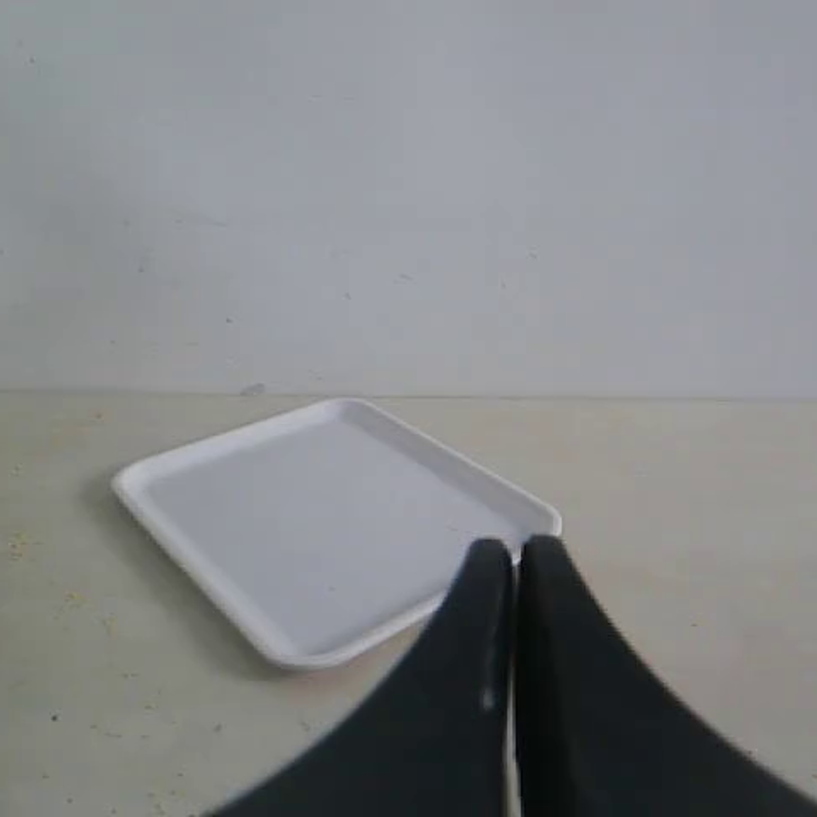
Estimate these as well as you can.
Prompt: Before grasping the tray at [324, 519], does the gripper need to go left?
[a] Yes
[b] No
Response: a

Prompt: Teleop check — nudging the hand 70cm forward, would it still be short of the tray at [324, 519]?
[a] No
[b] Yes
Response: a

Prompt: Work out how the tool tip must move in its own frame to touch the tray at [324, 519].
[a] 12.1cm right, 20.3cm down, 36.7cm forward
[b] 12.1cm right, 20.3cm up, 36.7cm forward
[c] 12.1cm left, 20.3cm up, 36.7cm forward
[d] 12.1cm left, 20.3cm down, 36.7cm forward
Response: d

